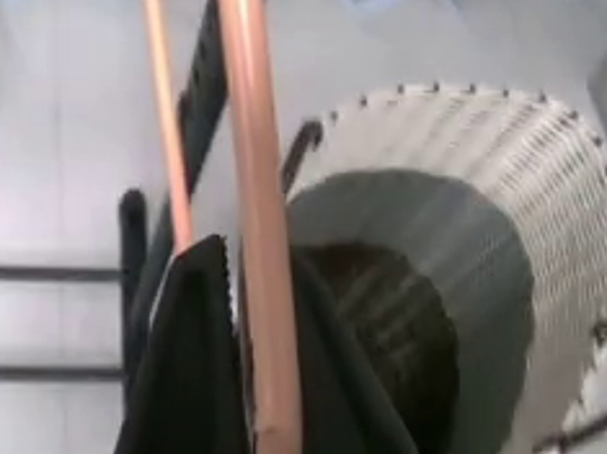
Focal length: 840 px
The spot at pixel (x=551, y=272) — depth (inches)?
Maybe 36.9 in.
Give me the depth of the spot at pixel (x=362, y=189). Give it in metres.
0.981 m or so.
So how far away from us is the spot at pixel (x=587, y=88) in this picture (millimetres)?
Maybe 1589 mm.
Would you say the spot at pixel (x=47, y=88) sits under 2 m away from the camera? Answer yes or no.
yes
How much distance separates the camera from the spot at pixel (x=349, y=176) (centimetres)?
Its depth is about 94.9 cm.
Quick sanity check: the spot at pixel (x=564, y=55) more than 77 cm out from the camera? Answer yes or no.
yes
